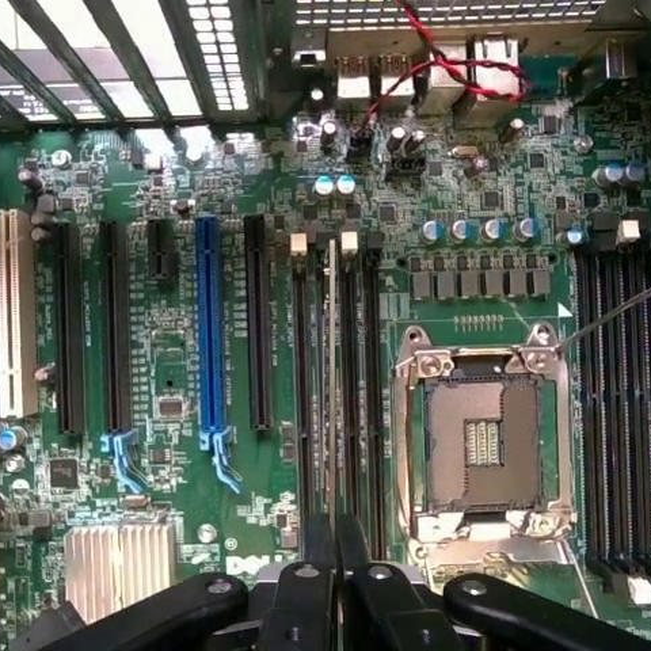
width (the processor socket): 7.9 cm
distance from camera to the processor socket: 23.4 cm
